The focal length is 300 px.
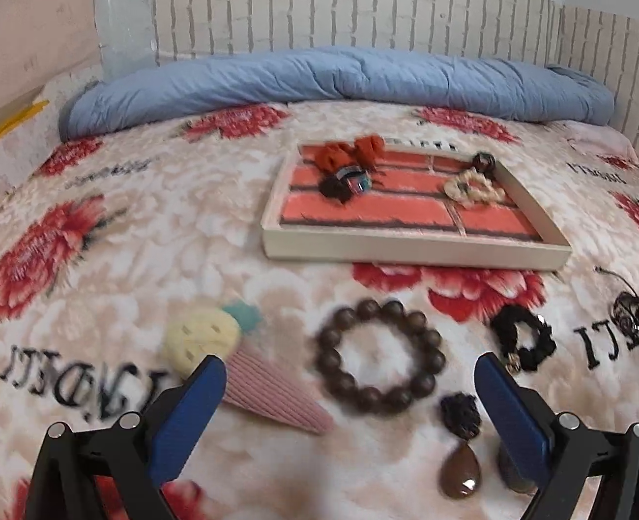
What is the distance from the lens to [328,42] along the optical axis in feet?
3.235

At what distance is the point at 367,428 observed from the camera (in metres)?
0.170

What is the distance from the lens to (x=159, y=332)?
0.730 ft

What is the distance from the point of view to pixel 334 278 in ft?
0.886

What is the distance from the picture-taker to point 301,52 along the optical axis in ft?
2.472

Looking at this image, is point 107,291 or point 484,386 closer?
point 484,386

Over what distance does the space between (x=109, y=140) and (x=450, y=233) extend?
3.052 ft

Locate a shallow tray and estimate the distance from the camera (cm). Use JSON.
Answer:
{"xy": [413, 246], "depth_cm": 26.1}

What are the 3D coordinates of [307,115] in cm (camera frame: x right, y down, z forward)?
(-3.4, -33.8, 65.8)

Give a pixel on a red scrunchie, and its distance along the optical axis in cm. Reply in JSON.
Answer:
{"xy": [348, 154], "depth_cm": 39.2}

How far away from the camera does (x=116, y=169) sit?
0.497 metres

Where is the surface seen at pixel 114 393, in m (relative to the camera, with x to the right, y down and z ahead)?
(-0.159, 0.097, 0.176)

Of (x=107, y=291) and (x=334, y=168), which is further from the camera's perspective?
(x=334, y=168)

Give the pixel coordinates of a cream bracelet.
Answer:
[476, 189]

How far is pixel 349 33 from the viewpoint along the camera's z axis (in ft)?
3.143

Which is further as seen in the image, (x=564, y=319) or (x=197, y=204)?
(x=197, y=204)

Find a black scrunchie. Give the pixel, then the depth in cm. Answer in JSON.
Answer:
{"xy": [523, 337], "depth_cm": 21.1}

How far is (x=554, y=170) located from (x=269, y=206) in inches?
23.09

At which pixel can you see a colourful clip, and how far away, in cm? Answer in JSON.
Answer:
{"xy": [353, 181], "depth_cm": 35.1}

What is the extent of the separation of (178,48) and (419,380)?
1380 millimetres

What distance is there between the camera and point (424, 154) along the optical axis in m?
0.438

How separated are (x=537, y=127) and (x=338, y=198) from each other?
0.881 m

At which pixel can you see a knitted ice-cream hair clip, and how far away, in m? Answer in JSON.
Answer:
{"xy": [245, 368], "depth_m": 0.183}
